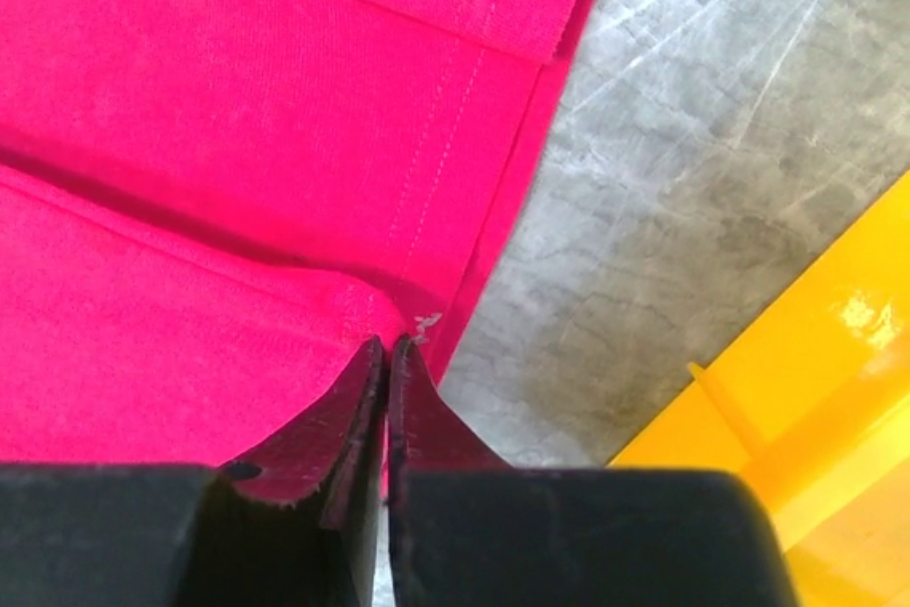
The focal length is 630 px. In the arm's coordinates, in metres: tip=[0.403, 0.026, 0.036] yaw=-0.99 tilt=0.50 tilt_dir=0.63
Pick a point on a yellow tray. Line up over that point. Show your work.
Yellow tray: pixel (799, 409)
Going straight down, the gripper lands at: (392, 330)
Gap right in the picture ≈ 0.084 m
Gap up in the picture ≈ 0.001 m
Picture right, in the arm's axes = (cos(yaw), sin(yaw)) = (cos(-0.99), sin(-0.99)) = (0.549, -0.836)
Picture up, in the arm's axes = (-sin(yaw), cos(yaw)) = (0.836, 0.549)
Move = gap right × picture right + gap up × picture up = 0.084 × (0.549, -0.836) + 0.001 × (0.836, 0.549) = (0.047, -0.070) m
Target = tip + move = (0.403, 0.026) + (0.047, -0.070) = (0.450, -0.044) m
Distance to move = √(0.047² + (-0.070)²) = 0.084 m
Already lined up (within 0.02 m)? 0.084 ≥ 0.02, so no
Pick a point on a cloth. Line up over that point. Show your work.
Cloth: pixel (213, 144)
Going straight down, the gripper lands at: (392, 330)
Gap right in the picture ≈ -0.044 m
Gap up in the picture ≈ 0.047 m
Picture right, in the arm's axes = (cos(yaw), sin(yaw)) = (cos(-0.99), sin(-0.99)) = (0.549, -0.836)
Picture up, in the arm's axes = (-sin(yaw), cos(yaw)) = (0.836, 0.549)
Move = gap right × picture right + gap up × picture up = -0.044 × (0.549, -0.836) + 0.047 × (0.836, 0.549) = (0.015, 0.063) m
Target = tip + move = (0.403, 0.026) + (0.015, 0.063) = (0.418, 0.089) m
Distance to move = √(0.015² + 0.063²) = 0.065 m
Already lined up (within 0.02 m)? 0.065 ≥ 0.02, so no
